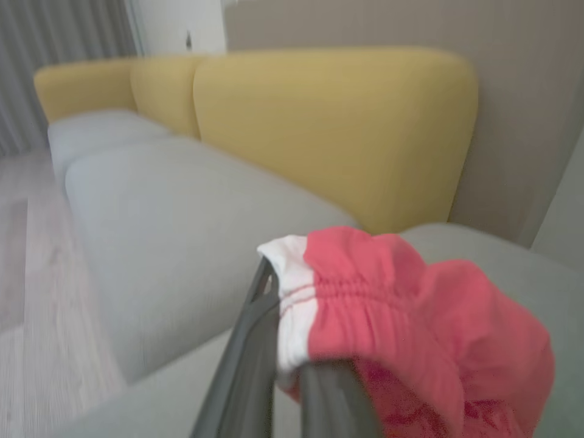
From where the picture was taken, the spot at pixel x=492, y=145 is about 78.1 centimetres away.
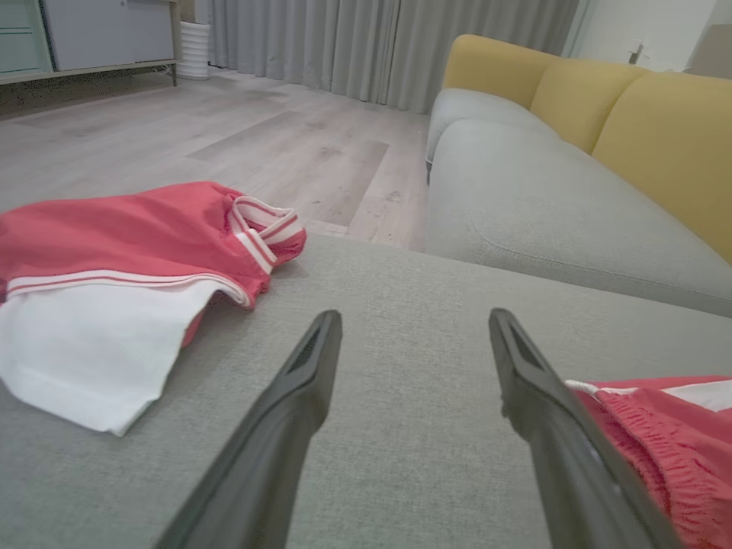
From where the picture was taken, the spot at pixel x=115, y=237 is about 30.0 centimetres away.
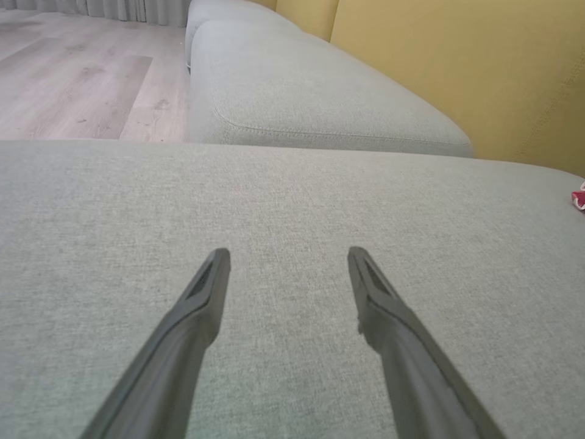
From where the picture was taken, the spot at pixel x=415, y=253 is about 20.7 centimetres away.
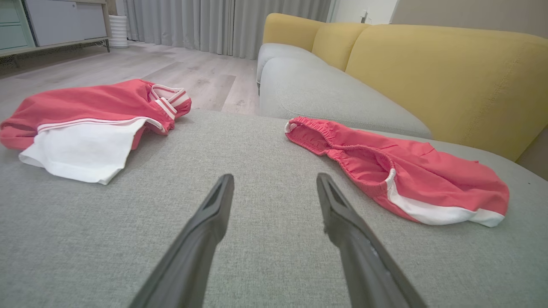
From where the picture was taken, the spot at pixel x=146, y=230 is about 17.8 centimetres away.
